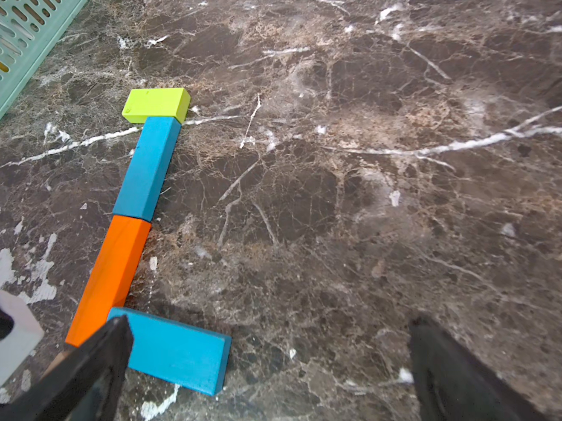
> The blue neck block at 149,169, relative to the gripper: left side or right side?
left
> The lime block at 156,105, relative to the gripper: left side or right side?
left
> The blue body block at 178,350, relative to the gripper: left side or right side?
left
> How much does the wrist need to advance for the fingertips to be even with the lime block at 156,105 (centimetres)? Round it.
21 cm
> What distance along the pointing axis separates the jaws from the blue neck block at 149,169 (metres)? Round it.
0.16 m
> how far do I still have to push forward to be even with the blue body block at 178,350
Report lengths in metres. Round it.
0.05 m
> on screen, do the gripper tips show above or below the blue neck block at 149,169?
below
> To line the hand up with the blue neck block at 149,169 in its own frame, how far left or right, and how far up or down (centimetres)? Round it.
left: 10 cm; down: 2 cm
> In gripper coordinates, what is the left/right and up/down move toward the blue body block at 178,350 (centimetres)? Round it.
left: 6 cm; down: 9 cm
